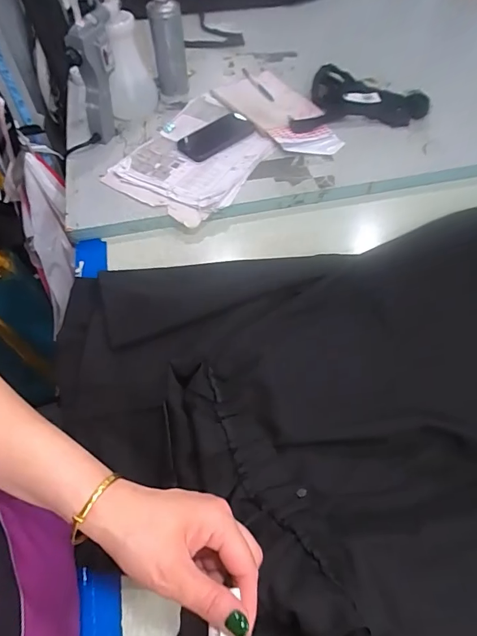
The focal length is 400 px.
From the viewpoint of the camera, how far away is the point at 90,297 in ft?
1.956

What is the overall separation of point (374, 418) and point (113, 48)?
770mm

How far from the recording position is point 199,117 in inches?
32.05

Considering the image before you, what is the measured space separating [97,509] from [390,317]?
41.6cm

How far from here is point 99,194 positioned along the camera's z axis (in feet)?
2.325

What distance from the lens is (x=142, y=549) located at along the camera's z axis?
10.05 inches

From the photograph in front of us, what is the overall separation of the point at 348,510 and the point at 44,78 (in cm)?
103.9

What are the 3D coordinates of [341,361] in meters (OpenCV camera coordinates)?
(0.129, 0.055, 0.500)

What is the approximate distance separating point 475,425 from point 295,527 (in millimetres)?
249

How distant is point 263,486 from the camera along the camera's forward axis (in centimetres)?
41.1

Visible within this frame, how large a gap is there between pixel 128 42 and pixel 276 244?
45.8 centimetres

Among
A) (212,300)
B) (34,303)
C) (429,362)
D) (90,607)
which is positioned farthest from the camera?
(34,303)

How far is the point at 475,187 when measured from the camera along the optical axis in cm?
73.1

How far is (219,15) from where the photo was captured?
0.971 metres

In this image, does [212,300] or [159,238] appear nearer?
[212,300]

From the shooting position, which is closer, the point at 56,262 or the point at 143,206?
the point at 143,206

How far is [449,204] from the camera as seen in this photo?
0.741 meters

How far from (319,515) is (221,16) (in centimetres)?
110.5

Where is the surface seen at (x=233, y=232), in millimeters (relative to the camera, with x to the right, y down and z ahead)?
(-9, -147, 687)

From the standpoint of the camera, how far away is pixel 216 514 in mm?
277

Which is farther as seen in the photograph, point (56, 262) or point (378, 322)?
point (56, 262)

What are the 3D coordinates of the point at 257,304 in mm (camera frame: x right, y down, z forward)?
(26, -18, 550)

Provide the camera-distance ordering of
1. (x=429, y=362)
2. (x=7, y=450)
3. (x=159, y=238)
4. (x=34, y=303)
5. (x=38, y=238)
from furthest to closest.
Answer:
(x=34, y=303) > (x=38, y=238) > (x=159, y=238) > (x=429, y=362) > (x=7, y=450)
